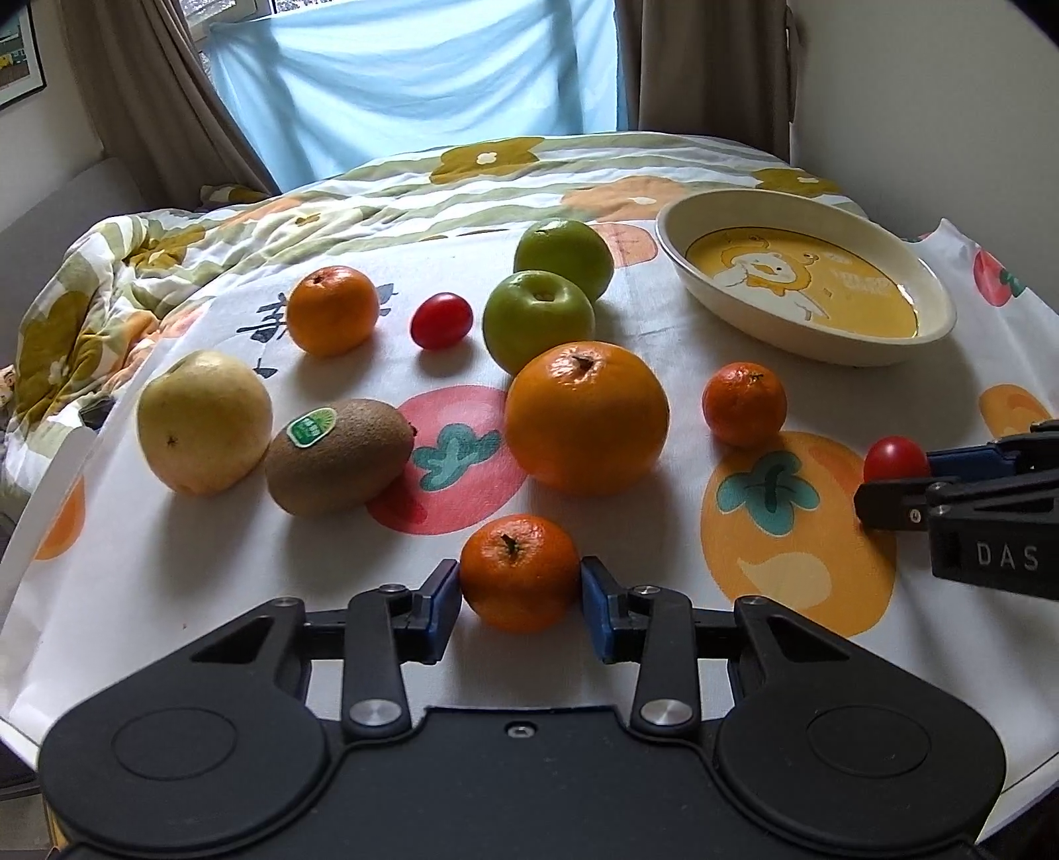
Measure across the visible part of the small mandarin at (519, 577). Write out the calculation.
Real span ≈ 3.7 cm
Opposite edges: (519, 514), (519, 633)
Span in the image = 633 - 514 = 119 px
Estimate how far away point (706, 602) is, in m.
0.157
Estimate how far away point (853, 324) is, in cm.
23.6
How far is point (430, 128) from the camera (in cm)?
131.2
